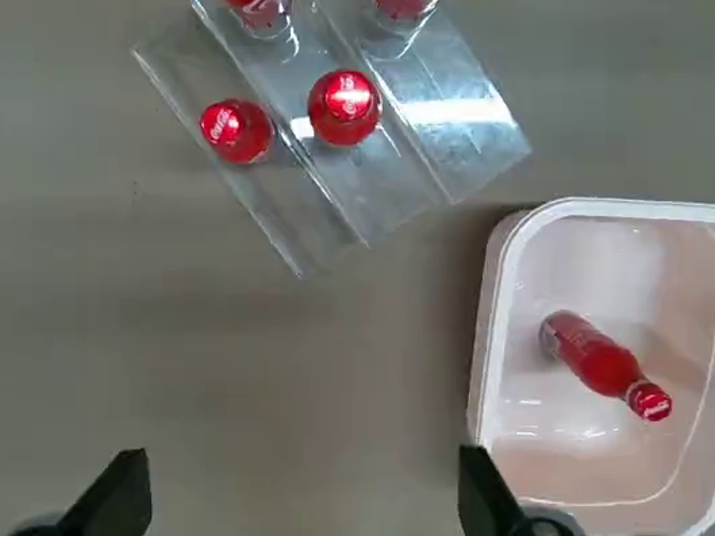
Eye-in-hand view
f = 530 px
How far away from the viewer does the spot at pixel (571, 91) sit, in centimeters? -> ~55.3cm
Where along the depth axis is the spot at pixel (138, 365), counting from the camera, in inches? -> ~23.8in
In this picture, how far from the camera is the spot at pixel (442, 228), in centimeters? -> ~58.1cm
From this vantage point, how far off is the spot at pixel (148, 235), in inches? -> ~22.5in
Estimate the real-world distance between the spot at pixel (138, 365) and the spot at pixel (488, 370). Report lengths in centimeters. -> ~39.9cm
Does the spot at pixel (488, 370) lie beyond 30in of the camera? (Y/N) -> N
